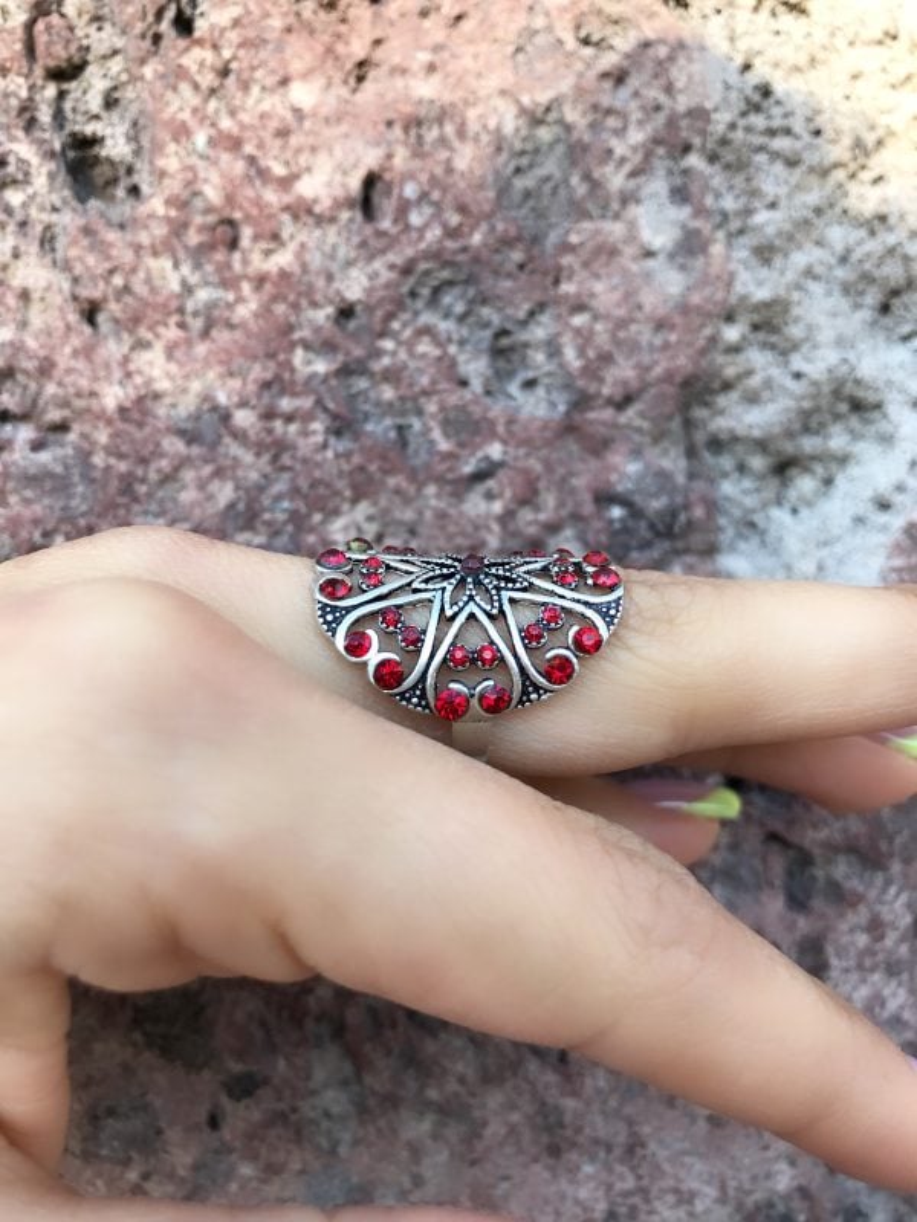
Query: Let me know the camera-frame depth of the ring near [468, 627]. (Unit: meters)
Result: About 0.162 m from the camera.
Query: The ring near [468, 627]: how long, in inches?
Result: Roughly 1.1 in at its longest.
